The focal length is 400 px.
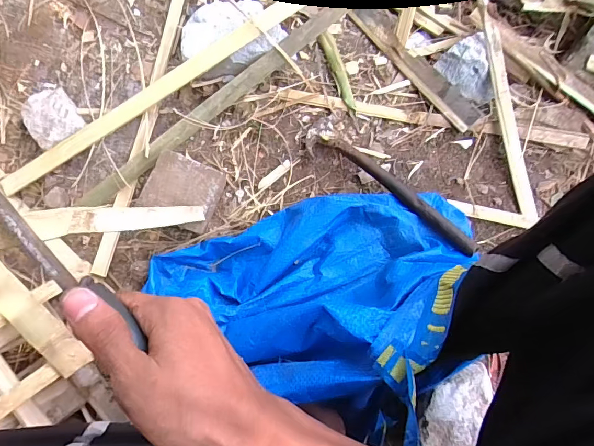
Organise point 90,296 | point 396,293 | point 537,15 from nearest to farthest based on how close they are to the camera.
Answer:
1. point 90,296
2. point 396,293
3. point 537,15

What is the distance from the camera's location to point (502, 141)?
2.115 ft

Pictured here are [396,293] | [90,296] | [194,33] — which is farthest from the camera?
[194,33]

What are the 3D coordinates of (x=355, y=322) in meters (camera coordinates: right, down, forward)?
(0.056, 0.094, 0.383)

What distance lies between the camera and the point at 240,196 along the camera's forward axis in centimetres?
64.6

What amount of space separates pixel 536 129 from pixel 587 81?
11.0 centimetres

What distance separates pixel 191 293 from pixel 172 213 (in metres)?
0.130

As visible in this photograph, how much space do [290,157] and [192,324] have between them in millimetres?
442

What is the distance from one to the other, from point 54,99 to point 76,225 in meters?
0.449

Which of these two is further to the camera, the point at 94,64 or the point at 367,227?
the point at 94,64

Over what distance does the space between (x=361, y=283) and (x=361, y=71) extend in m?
0.363

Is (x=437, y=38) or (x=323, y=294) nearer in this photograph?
(x=323, y=294)

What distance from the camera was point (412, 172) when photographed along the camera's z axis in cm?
65.2

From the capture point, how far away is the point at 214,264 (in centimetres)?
61.8

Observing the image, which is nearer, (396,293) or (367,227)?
(396,293)

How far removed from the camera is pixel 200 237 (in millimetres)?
632

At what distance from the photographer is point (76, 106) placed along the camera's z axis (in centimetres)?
65.6

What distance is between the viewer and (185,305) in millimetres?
253

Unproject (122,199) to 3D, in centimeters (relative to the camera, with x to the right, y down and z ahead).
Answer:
(-27.5, -3.7, 63.7)

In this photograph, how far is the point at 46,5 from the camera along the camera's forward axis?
0.690 metres

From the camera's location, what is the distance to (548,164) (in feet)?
2.170

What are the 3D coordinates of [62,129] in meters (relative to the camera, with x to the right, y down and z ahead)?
(-0.367, -0.146, 0.632)

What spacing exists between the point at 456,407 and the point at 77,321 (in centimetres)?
48.5
